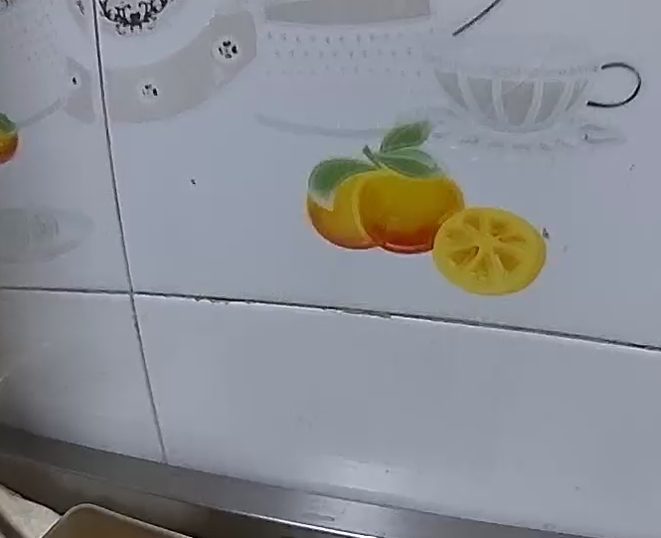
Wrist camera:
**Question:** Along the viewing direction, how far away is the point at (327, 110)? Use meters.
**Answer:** Looks like 0.244 meters.

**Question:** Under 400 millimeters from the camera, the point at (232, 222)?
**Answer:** Yes

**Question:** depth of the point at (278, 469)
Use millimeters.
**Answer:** Estimated at 319 millimeters.

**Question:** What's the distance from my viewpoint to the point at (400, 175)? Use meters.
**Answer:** That's 0.244 meters.

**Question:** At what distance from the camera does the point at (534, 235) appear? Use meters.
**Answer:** About 0.236 meters from the camera.

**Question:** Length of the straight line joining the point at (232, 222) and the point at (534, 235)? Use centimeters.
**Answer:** That's roughly 13.1 centimeters.

